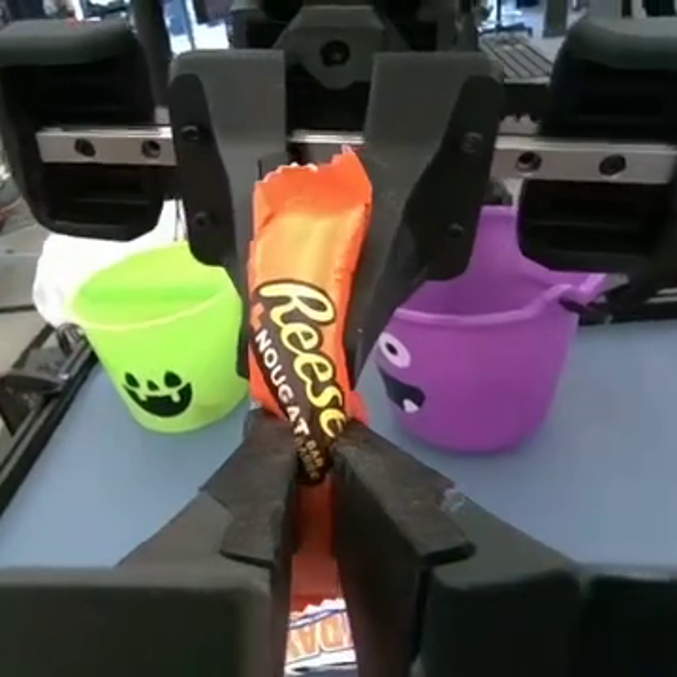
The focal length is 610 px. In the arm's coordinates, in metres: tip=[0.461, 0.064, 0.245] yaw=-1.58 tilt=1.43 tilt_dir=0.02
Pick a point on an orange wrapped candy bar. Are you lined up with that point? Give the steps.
Orange wrapped candy bar: pixel (303, 322)
Spot straight below the gripper: (308, 451)
Offset right in the picture ≈ 0.003 m
Offset up in the picture ≈ 0.005 m
Picture right, in the arm's axes = (cos(yaw), sin(yaw)) = (cos(-1.58), sin(-1.58)) = (-0.009, -1.000)
Picture up, in the arm's axes = (-sin(yaw), cos(yaw)) = (1.000, -0.009)
Move = offset right * picture right + offset up * picture up = 0.003 * (-0.009, -1.000) + 0.005 * (1.000, -0.009) = (0.005, -0.003) m
Goal = tip + move = (0.461, 0.064) + (0.005, -0.003) = (0.466, 0.061) m
Length of the move = sqrt(0.005^2 + (-0.003)^2) = 0.006 m
Lined up (within 0.02 m)? 0.006 < 0.02, so yes
